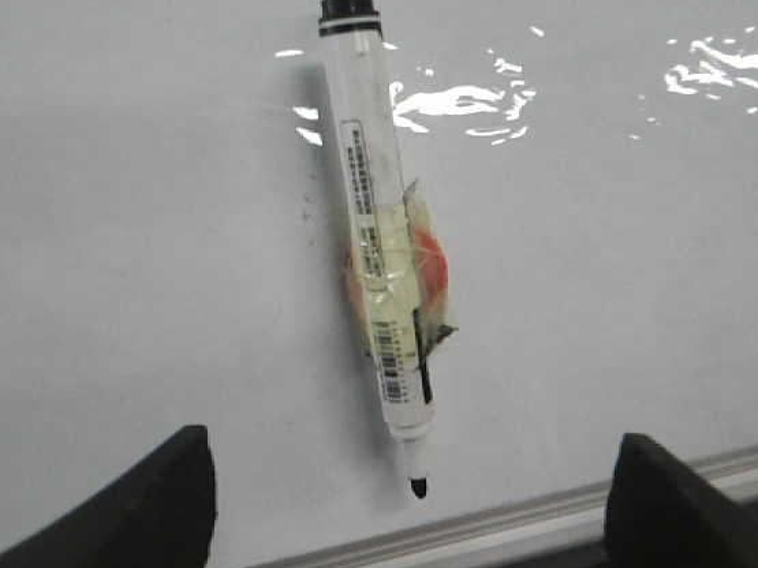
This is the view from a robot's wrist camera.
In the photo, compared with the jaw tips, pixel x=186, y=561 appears lower.
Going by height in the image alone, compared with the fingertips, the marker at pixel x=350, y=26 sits higher.
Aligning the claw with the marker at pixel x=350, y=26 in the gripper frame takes 1.4 cm left and 7.3 cm up.
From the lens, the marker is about 15.7 cm away.
